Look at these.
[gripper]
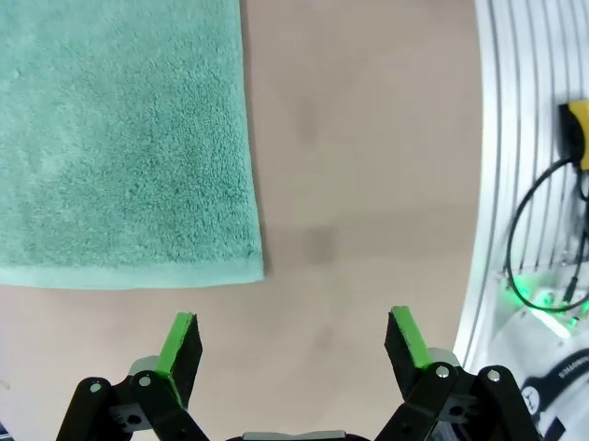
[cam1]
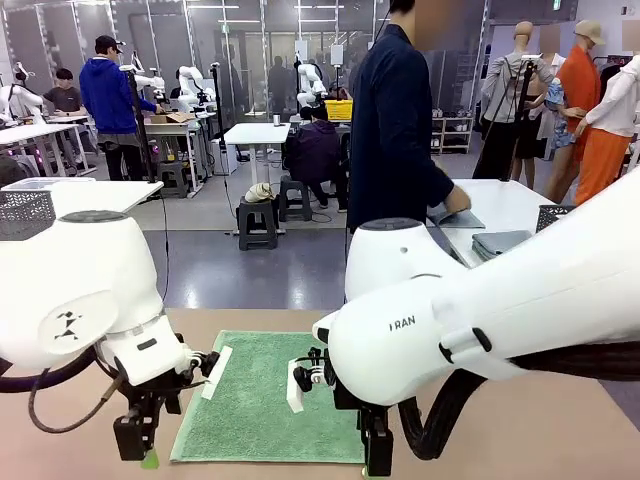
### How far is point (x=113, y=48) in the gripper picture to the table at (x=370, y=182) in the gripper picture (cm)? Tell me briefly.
Approximately 18.1 cm.

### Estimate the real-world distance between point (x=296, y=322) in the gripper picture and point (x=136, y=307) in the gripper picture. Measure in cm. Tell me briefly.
Somewhere around 11.8 cm.

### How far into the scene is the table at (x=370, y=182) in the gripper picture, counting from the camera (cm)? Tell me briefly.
I'd estimate 19.9 cm.

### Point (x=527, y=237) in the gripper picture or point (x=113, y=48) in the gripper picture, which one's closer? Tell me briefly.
It looks like point (x=113, y=48) in the gripper picture is nearer.

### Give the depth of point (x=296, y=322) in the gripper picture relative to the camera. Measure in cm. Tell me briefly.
About 23.0 cm from the camera.

